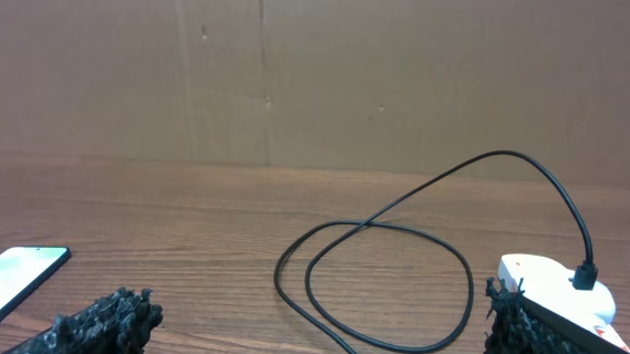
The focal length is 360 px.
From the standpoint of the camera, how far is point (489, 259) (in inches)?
15.83

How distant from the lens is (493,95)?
0.551m

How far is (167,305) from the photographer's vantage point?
0.349 metres

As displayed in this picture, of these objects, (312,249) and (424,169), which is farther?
(424,169)

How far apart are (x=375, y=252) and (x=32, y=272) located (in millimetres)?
372

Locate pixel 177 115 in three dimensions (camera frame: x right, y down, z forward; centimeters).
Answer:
(-24.6, -11.0, 65.1)

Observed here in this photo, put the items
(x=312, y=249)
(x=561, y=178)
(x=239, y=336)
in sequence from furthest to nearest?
(x=561, y=178)
(x=312, y=249)
(x=239, y=336)

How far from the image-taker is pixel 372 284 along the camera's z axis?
369mm

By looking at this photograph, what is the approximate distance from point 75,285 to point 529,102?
2.127 feet

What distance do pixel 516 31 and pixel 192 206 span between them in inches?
21.04

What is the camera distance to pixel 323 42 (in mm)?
564

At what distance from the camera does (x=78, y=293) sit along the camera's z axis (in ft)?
1.204

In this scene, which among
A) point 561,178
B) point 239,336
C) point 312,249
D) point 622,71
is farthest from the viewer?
point 561,178

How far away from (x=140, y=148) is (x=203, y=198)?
0.231 metres

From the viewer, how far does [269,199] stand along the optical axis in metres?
0.540

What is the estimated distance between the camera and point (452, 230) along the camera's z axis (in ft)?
1.494

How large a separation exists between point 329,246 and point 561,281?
0.233 meters

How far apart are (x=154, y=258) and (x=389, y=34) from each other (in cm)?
44.8

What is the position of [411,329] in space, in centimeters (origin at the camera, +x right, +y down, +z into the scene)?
(8.6, 13.5, 31.6)

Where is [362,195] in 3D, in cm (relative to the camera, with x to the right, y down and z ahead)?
(7.3, 2.8, 54.9)

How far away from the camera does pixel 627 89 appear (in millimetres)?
514

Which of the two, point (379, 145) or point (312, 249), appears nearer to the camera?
point (312, 249)

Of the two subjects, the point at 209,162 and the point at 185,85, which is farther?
the point at 209,162
